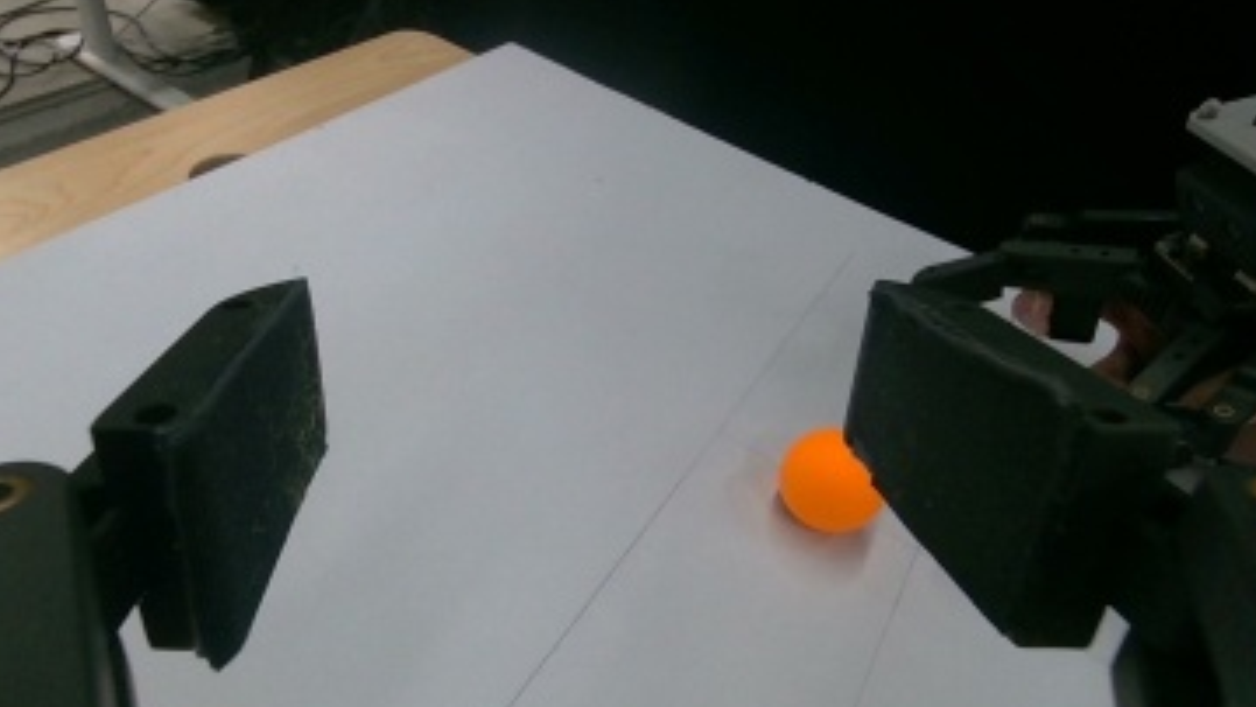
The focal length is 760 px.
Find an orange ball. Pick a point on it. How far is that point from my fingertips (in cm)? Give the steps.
Where the fingertips would meet: at (571, 363), depth: about 10.8 cm
Orange ball: at (830, 495), depth: about 28.2 cm
Ahead = object depth - fingertip depth = 28.2 - 10.8 = 17.4 cm
Right of the fingertips: about 10.4 cm
Down from the fingertips: about 4.2 cm
Straight-line distance = sqrt(ahead^2 + right^2 + down^2) = sqrt(17.4^2 + 10.4^2 + 4.2^2) = 20.7 cm
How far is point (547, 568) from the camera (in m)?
0.275
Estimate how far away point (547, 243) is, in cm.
41.3
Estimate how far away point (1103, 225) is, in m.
0.319
